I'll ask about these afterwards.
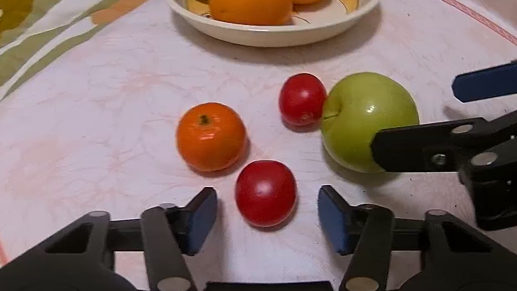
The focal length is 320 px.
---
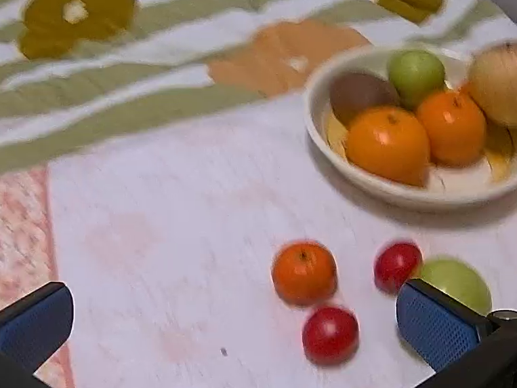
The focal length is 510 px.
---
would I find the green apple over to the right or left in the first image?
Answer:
right
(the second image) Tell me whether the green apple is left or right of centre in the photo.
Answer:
right
